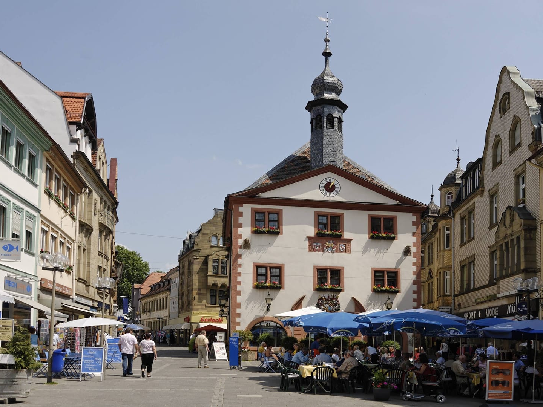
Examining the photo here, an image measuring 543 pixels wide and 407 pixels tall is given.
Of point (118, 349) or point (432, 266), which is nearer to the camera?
point (118, 349)

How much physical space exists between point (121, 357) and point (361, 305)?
67.8ft

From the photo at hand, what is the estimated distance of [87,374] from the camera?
2593 centimetres

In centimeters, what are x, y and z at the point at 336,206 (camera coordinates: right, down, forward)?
(394, 17, 4694)

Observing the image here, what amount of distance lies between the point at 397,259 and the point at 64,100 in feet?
70.8

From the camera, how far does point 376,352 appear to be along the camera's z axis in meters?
28.6

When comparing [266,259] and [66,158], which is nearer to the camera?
[66,158]

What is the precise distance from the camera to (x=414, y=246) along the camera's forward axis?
47308mm

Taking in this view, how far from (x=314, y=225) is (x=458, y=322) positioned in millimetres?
22758

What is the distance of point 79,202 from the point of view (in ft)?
145

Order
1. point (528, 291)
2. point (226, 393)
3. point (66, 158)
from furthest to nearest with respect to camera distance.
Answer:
point (66, 158), point (528, 291), point (226, 393)

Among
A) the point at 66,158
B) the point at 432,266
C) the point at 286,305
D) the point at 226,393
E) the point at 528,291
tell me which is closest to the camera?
the point at 226,393

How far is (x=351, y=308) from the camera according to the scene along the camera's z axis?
4581cm

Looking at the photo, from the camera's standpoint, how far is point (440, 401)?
62.8ft

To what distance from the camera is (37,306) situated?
26.7 meters

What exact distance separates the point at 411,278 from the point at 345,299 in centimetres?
427

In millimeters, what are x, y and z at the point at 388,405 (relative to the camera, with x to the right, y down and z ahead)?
(2724, 4693, 18044)

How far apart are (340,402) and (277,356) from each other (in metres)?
9.70

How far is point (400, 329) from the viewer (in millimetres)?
23998

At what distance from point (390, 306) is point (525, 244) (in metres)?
12.8

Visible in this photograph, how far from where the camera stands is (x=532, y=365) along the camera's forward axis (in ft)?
82.5

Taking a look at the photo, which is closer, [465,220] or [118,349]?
[118,349]

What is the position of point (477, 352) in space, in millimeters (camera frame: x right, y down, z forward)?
(8429, 6088, 31681)
